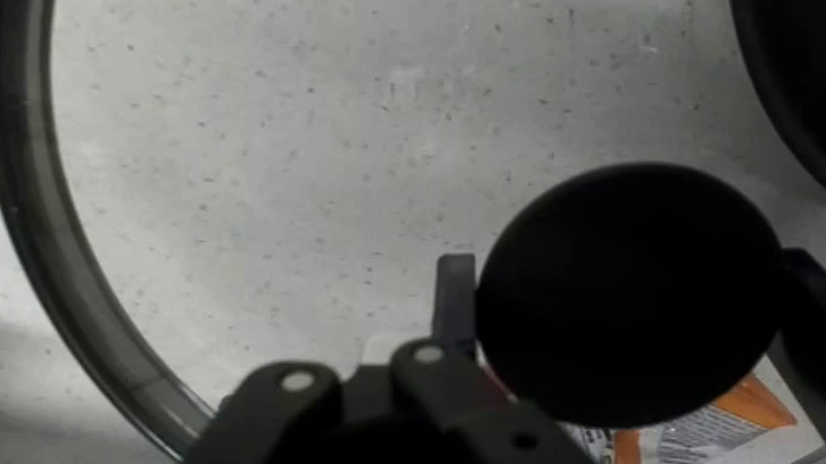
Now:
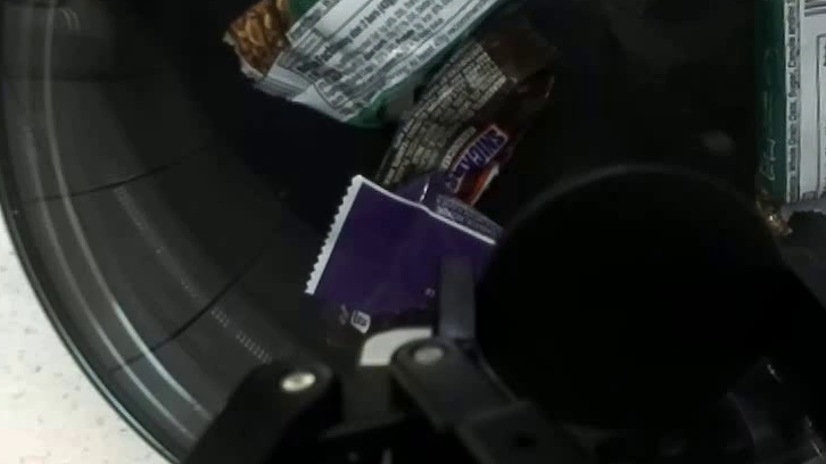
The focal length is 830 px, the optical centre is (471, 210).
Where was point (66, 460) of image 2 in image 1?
hidden
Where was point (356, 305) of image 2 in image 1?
out of view
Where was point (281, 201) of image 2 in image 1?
out of view
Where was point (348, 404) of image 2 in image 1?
on the gripper
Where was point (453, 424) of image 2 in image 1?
on the gripper
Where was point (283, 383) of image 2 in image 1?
on the gripper
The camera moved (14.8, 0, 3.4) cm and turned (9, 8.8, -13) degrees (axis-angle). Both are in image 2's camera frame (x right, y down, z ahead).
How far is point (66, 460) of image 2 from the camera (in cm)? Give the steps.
In image 1: hidden, so can't triangulate
Estimated depth: about 32.8 cm
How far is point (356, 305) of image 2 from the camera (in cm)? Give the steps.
In image 1: out of view, so can't triangulate
Estimated depth: about 25.4 cm
